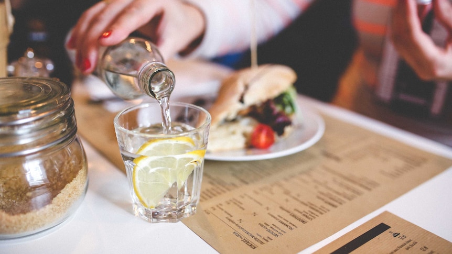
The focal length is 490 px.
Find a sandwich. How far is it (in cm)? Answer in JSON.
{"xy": [254, 108], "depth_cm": 61.2}
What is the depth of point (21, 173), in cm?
35.4
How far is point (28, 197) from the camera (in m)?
0.36
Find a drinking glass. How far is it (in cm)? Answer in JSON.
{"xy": [163, 158], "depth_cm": 37.6}
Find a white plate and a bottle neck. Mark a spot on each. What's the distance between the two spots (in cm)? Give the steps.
White plate: at (283, 145), depth ≈ 52.6 cm
Bottle neck: at (156, 80), depth ≈ 41.4 cm
Gap across the image ≈ 13.5 cm
Depth gap = 52.6 − 41.4 = 11.2 cm
Distance = √(gap across the image² + depth gap²) = √(13.5² + 11.2²) = 17.5 cm
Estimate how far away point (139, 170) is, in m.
0.39
